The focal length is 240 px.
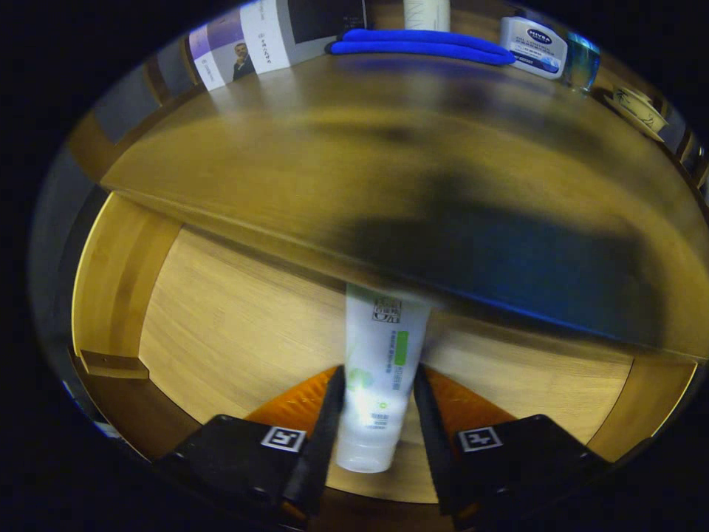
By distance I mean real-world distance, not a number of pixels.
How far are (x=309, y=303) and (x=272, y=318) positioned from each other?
32 mm

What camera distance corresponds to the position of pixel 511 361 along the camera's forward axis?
129 mm

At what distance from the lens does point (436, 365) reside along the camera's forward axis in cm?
14.1

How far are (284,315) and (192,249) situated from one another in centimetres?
13.9

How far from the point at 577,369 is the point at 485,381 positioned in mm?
87

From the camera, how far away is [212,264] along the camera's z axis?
7.86 inches

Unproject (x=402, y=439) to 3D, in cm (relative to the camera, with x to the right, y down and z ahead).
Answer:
(2.9, 13.9, 12.5)

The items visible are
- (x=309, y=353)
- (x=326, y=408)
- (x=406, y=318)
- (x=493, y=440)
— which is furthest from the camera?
(x=309, y=353)

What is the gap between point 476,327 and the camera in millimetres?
143

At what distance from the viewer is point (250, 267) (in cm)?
19.1

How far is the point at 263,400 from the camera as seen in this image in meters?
0.152

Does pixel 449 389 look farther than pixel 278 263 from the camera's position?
No

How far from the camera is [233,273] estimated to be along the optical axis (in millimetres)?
192

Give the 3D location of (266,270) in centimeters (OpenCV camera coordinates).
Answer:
(-7.1, 0.4, 18.7)

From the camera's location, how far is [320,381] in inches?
5.11

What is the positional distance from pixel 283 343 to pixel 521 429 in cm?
16.0

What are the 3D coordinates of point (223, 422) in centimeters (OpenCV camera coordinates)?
(-5.9, 7.3, 6.9)

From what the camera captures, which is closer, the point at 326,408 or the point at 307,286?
the point at 326,408

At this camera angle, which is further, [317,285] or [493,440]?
[317,285]

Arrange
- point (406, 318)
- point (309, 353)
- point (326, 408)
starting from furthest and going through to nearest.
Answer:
point (309, 353) > point (406, 318) > point (326, 408)

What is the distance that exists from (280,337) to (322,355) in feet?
0.118

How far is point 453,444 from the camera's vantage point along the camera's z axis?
6.0 cm

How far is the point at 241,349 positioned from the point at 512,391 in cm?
20.8
